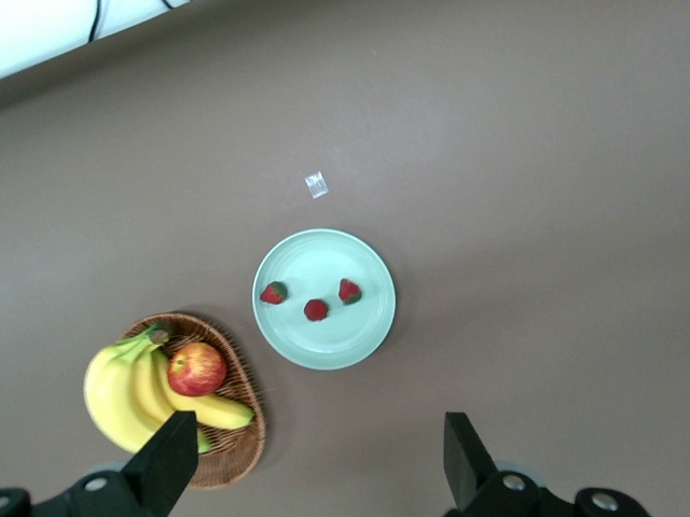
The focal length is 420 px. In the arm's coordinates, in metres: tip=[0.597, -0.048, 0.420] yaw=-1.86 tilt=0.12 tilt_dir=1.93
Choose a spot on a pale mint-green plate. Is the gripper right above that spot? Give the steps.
Pale mint-green plate: pixel (313, 259)
Going straight down, the gripper lands at: (371, 259)
Error right in the picture ≈ -0.082 m
Error up in the picture ≈ -0.001 m
Picture right, in the arm's axes = (cos(yaw), sin(yaw)) = (cos(-1.86), sin(-1.86)) = (-0.285, -0.958)
Picture up, in the arm's axes = (-sin(yaw), cos(yaw)) = (0.958, -0.285)
Move = error right * picture right + error up * picture up = -0.082 * (-0.285, -0.958) + (-0.001) * (0.958, -0.285) = (0.022, 0.079) m
New position = tip + move = (0.597, -0.048) + (0.022, 0.079) = (0.619, 0.031) m
Length of the move = sqrt(0.022^2 + 0.079^2) = 0.082 m
Lined up (within 0.02 m)? 0.082 >= 0.02, so no
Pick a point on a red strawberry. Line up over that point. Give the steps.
Red strawberry: pixel (350, 293)
Going straight down, the gripper lands at: (371, 259)
Error right in the picture ≈ -0.027 m
Error up in the picture ≈ -0.045 m
Picture right, in the arm's axes = (cos(yaw), sin(yaw)) = (cos(-1.86), sin(-1.86)) = (-0.285, -0.958)
Picture up, in the arm's axes = (-sin(yaw), cos(yaw)) = (0.958, -0.285)
Move = error right * picture right + error up * picture up = -0.027 * (-0.285, -0.958) + (-0.045) * (0.958, -0.285) = (-0.035, 0.039) m
New position = tip + move = (0.597, -0.048) + (-0.035, 0.039) = (0.562, -0.009) m
Length of the move = sqrt((-0.035)^2 + 0.039^2) = 0.052 m
Lined up already (within 0.02 m)? 0.052 >= 0.02, so no
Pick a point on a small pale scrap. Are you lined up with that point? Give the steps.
Small pale scrap: pixel (315, 182)
Going straight down, the gripper lands at: (371, 259)
Error right in the picture ≈ -0.077 m
Error up in the picture ≈ 0.104 m
Picture right, in the arm's axes = (cos(yaw), sin(yaw)) = (cos(-1.86), sin(-1.86)) = (-0.285, -0.958)
Picture up, in the arm's axes = (-sin(yaw), cos(yaw)) = (0.958, -0.285)
Move = error right * picture right + error up * picture up = -0.077 * (-0.285, -0.958) + 0.104 * (0.958, -0.285) = (0.122, 0.044) m
New position = tip + move = (0.597, -0.048) + (0.122, 0.044) = (0.719, -0.004) m
Length of the move = sqrt(0.122^2 + 0.044^2) = 0.130 m
Lined up (within 0.02 m)? 0.130 >= 0.02, so no
